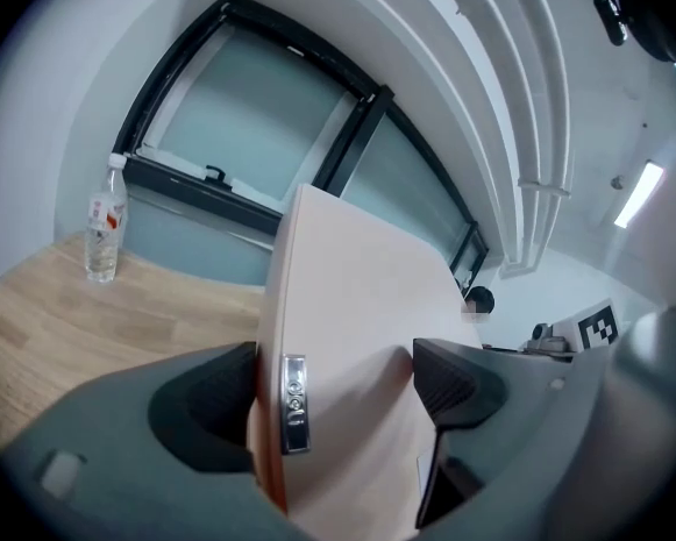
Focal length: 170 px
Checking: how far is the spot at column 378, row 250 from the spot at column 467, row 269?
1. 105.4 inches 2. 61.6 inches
1. 105.4 inches
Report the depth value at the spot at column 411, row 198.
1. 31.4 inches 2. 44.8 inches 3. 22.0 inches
2. 44.8 inches
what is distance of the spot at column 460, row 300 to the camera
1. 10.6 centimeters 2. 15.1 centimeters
2. 15.1 centimeters
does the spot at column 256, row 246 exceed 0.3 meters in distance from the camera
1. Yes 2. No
1. Yes
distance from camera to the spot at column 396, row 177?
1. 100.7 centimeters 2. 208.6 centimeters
1. 100.7 centimeters
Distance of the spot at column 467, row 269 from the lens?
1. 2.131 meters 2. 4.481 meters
1. 2.131 meters
